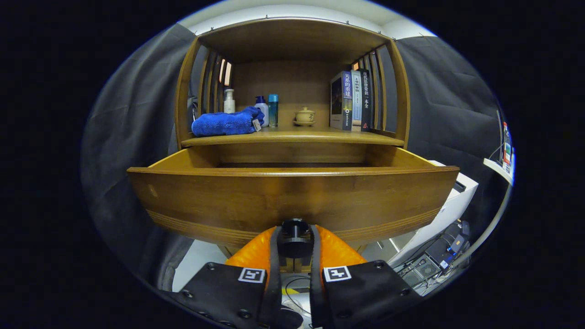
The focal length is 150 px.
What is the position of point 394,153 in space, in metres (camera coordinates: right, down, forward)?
(0.241, -0.047, 0.313)

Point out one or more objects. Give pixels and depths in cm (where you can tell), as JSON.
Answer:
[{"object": "drawer", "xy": [292, 196], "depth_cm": 15.6}, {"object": "dark knob", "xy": [295, 237]}, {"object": "counter", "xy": [292, 136], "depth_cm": 29.8}]

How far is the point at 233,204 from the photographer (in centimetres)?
15.9

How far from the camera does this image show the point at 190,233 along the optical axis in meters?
0.176

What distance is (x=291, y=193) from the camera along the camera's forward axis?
15.4cm

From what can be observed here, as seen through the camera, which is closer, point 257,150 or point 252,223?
point 252,223

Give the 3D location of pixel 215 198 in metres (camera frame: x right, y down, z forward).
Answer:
(-0.096, 0.039, 0.156)

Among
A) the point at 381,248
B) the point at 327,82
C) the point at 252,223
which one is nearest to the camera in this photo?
the point at 252,223

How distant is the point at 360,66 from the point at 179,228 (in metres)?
0.810

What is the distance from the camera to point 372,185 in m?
0.154

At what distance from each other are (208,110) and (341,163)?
18.65 inches

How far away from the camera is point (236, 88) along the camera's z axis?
1.799 ft

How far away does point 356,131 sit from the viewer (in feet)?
1.486

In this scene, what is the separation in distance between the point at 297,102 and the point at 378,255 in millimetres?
875

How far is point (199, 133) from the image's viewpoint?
12.70 inches

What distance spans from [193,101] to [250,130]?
1004 millimetres

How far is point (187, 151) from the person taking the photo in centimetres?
29.0

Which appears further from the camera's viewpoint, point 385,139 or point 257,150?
point 257,150
